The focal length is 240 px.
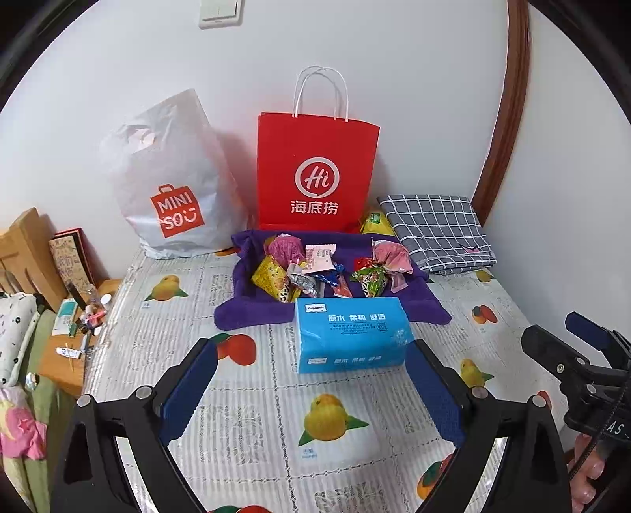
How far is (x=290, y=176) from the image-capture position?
42.2 cm

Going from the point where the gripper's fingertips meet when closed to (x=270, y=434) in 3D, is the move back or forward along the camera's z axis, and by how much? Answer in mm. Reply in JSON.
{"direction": "forward", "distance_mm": 99}

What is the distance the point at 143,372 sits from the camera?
25.7 cm

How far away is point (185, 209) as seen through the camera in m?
0.387

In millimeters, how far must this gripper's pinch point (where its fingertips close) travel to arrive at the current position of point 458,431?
91

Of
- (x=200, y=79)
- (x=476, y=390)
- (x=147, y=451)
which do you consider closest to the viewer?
(x=147, y=451)

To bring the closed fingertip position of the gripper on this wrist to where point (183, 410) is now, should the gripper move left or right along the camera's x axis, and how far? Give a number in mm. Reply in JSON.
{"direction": "left", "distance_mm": 45}

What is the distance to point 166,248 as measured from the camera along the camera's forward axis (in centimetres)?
42.9

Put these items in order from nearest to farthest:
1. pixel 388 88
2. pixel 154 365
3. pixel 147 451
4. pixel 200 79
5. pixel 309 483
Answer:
pixel 147 451 → pixel 309 483 → pixel 154 365 → pixel 200 79 → pixel 388 88

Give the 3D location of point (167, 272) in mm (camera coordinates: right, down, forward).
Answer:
(-278, -5, 414)

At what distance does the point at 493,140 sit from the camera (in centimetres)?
50.4

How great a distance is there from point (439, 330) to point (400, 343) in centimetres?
14.3

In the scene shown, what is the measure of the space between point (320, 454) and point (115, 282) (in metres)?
0.755

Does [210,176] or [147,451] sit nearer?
[147,451]

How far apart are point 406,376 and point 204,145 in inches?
18.34

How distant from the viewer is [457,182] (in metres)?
0.602

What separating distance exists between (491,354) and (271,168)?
0.526m

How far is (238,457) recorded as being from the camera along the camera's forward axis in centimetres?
20.1

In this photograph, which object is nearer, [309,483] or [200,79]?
[309,483]

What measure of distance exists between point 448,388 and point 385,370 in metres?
0.267

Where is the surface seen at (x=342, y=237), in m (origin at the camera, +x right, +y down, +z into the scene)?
(0.067, -0.079, 0.511)

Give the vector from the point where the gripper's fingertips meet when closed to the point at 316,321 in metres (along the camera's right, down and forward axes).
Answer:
(0.007, 0.023, 0.166)

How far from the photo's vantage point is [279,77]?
0.368 m

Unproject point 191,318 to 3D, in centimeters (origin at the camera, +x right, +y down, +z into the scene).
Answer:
(-18.6, 6.9, 34.4)

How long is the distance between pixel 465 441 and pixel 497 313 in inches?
20.67

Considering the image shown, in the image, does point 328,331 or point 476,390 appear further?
point 328,331

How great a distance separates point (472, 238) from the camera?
576 millimetres
